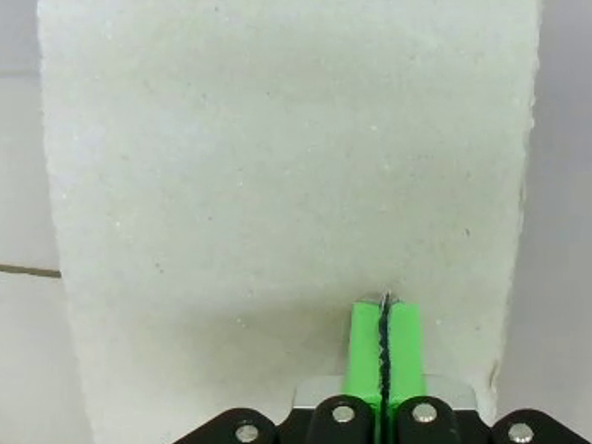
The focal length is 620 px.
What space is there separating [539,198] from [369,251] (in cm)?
12.9

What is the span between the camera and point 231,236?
0.147 meters

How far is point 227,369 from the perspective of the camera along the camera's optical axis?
163mm

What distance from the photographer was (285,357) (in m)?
0.158

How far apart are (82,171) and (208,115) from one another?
0.037m

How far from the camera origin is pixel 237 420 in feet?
0.337

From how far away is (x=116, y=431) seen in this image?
176 mm

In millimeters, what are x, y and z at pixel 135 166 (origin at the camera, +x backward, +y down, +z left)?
(-143, -13, 38)

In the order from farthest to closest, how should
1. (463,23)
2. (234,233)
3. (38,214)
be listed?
(38,214)
(234,233)
(463,23)

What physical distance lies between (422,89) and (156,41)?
60 mm

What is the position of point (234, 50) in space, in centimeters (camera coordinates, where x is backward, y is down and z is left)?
(-12.9, -3.7, 1.4)

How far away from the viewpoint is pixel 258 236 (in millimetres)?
146

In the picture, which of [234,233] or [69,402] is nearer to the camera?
[234,233]

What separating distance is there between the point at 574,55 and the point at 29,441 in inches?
13.49

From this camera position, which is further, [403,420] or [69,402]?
[69,402]

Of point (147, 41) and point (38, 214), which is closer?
point (147, 41)

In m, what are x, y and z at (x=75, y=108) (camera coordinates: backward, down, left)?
(-0.140, -0.026, 0.053)

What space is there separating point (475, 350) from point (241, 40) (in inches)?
3.78

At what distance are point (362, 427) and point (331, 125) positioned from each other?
0.211 ft

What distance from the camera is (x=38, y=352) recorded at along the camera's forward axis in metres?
0.297

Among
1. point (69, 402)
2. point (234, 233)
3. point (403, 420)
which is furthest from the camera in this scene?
point (69, 402)

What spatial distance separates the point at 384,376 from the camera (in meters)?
0.122

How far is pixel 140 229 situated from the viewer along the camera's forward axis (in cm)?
15.0
